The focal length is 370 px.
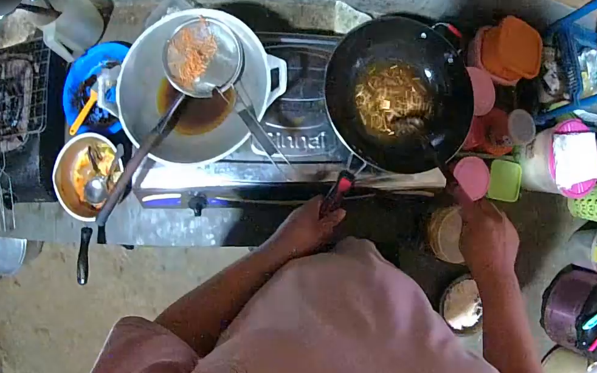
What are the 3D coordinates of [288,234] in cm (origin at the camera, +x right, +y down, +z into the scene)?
(-1.7, 7.4, 58.4)

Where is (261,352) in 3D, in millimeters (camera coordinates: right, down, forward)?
(-37, 140, 294)

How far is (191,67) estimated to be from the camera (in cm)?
64.0

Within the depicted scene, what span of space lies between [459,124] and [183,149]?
544 millimetres

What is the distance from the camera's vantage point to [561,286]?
889 mm

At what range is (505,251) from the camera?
0.478 m

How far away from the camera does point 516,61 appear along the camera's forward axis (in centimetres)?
78.0

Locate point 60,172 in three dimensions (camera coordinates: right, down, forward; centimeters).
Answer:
(-57.1, -3.0, 75.1)

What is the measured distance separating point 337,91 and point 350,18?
12.35 inches

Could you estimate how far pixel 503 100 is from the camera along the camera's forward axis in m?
0.915

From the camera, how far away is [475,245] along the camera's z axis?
50.3cm

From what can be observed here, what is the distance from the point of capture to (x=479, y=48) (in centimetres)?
82.9

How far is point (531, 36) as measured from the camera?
2.439 ft

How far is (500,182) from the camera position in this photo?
0.884m
